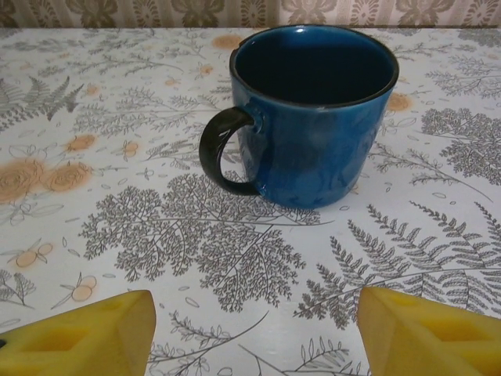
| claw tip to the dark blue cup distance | 86mm |
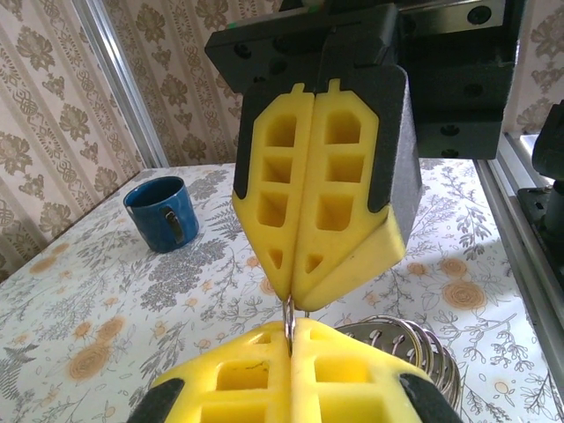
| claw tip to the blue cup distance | 409mm |
